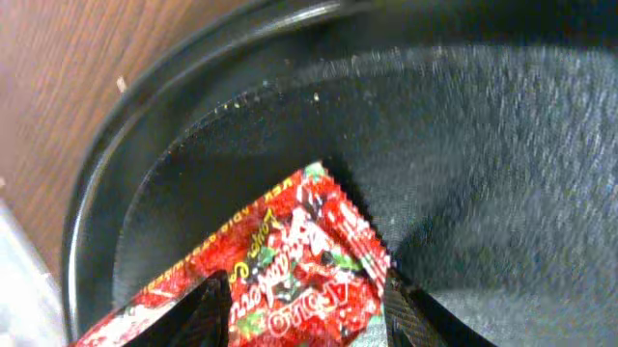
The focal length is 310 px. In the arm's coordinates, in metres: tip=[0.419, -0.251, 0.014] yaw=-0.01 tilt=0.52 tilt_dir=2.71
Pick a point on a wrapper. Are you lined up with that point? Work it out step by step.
Wrapper: pixel (289, 260)
Spot straight below the gripper: (309, 282)
Error right in the image ≈ -0.007 m
Error up in the image ≈ 0.006 m
Image right, in the arm's axes = (cos(yaw), sin(yaw)) = (cos(-0.01), sin(-0.01)) = (1.000, -0.010)
Image up, in the arm's axes = (-sin(yaw), cos(yaw)) = (0.010, 1.000)
Move = error right * image right + error up * image up = -0.007 * (1.000, -0.010) + 0.006 * (0.010, 1.000) = (-0.007, 0.006) m
Goal = tip + move = (0.419, -0.251) + (-0.007, 0.006) = (0.412, -0.245) m
Distance to move = sqrt((-0.007)^2 + 0.006^2) = 0.009 m
Lined up (within 0.02 m)? 0.009 < 0.02, so yes
